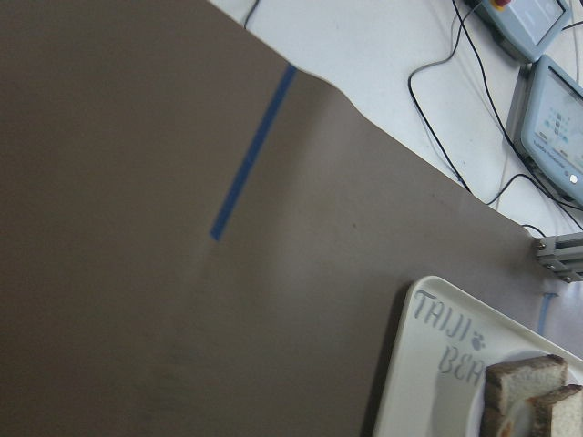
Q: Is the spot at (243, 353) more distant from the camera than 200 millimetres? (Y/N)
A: Y
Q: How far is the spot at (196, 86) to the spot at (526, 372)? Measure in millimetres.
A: approx. 431 millimetres
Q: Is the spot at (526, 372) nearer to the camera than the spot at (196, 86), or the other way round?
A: the spot at (196, 86)
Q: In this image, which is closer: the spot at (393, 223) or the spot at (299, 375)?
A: the spot at (299, 375)
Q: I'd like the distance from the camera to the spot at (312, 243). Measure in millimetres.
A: approx. 398 millimetres
